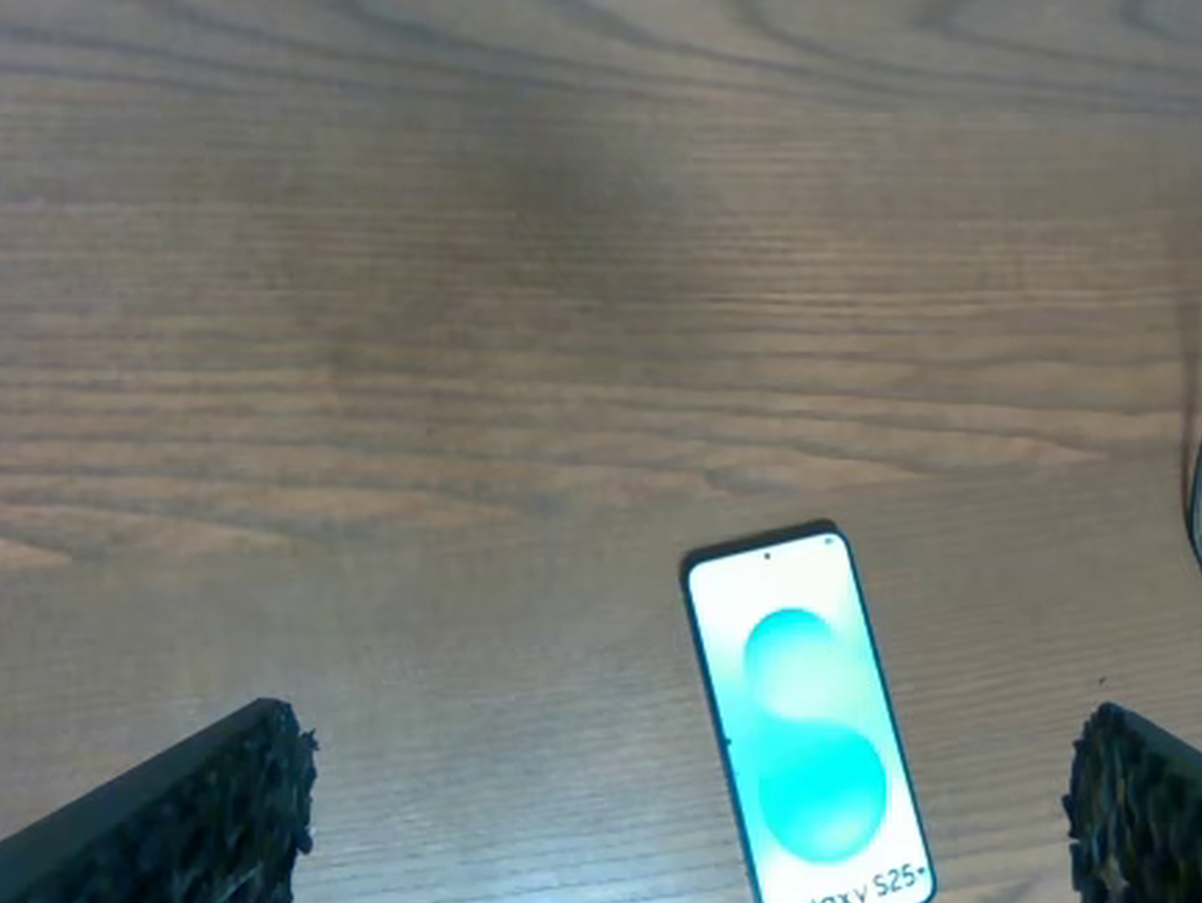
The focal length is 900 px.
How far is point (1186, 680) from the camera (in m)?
0.429
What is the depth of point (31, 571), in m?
0.317
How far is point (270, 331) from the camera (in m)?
0.357
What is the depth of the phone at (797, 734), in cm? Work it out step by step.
Physical size: about 7.4 cm
Opposite edges: (724, 752), (891, 711)
Size in the image = sqrt((891 - 724)^2 + (752 - 711)^2) = 172 px
Distance = focal length * physical size / size in the image = 900 * 7.4 / 172 = 38.7 cm
